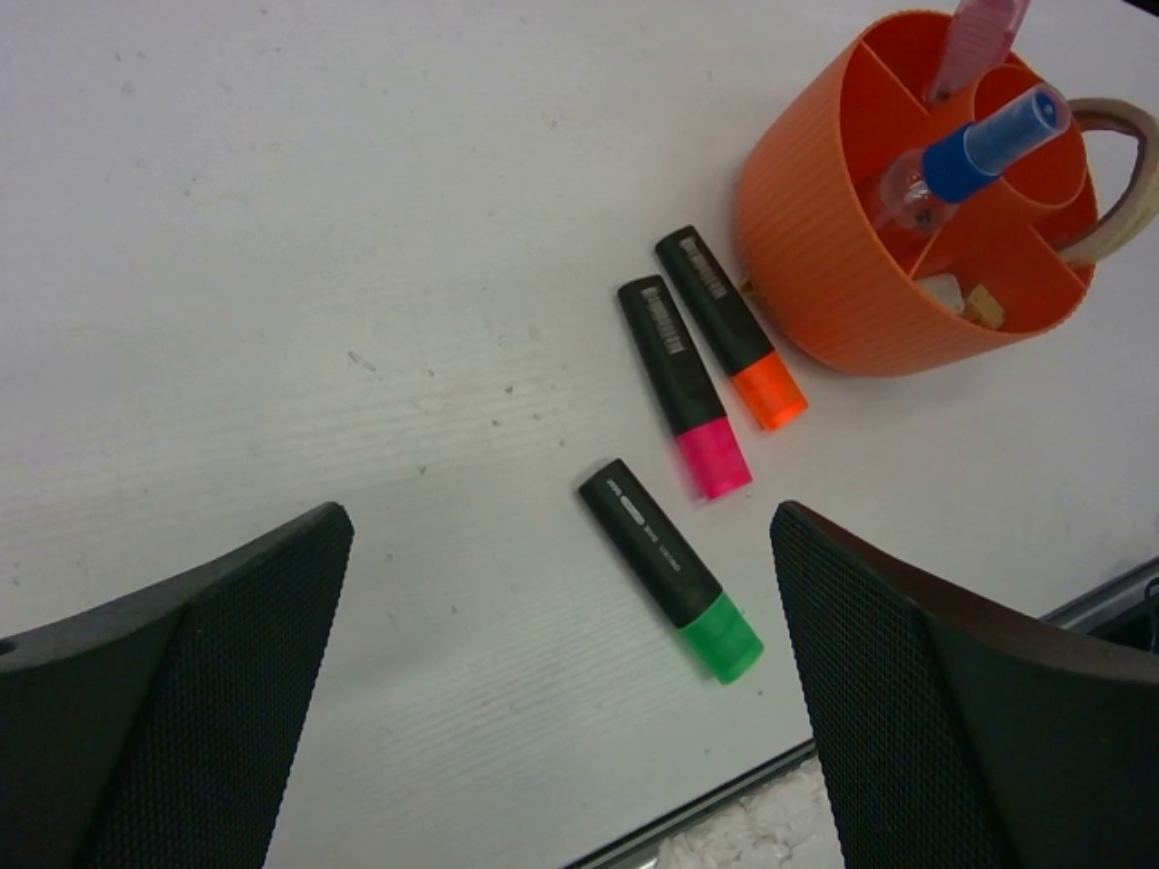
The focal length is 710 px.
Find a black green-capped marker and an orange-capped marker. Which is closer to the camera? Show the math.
Black green-capped marker: pixel (674, 574), depth ≈ 29.4 cm
Orange-capped marker: pixel (743, 348), depth ≈ 33.0 cm
Comparison: 29.4 < 33.0
Closer: black green-capped marker
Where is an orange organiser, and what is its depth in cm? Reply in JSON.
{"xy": [852, 306], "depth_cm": 29.1}
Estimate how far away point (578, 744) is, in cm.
28.1
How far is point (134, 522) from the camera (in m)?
0.24
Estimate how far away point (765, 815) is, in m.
0.30
